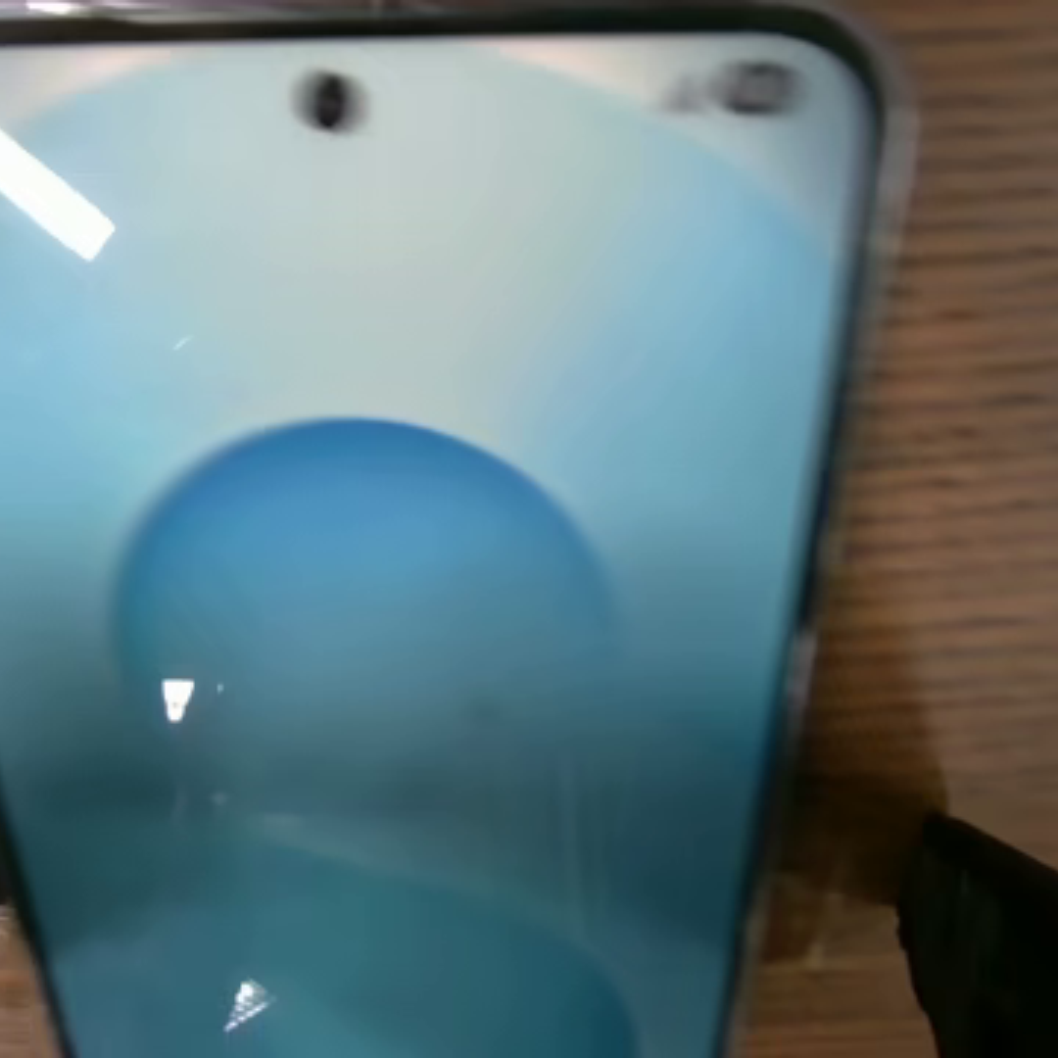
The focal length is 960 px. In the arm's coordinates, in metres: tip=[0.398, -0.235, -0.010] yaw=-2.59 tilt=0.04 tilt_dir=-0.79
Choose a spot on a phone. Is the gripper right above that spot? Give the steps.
Phone: at (351, 304)
Going straight down, the gripper lands at: (444, 869)
Gap right in the image ≈ -0.007 m
Gap up in the image ≈ 0.057 m
Image right, in the arm's axes = (cos(yaw), sin(yaw)) = (cos(-2.59), sin(-2.59)) = (-0.852, -0.524)
Image up, in the arm's axes = (-sin(yaw), cos(yaw)) = (0.524, -0.852)
Move = gap right · image right + gap up · image up = -0.007 · (-0.852, -0.524) + 0.057 · (0.524, -0.852) = (0.036, -0.045) m
Target = tip + move = (0.398, -0.235) + (0.036, -0.045) = (0.434, -0.280) m
Length of the move = √(0.036² + (-0.045)²) = 0.058 m
Lined up (within 0.02 m)? 0.058 ≥ 0.02, so no
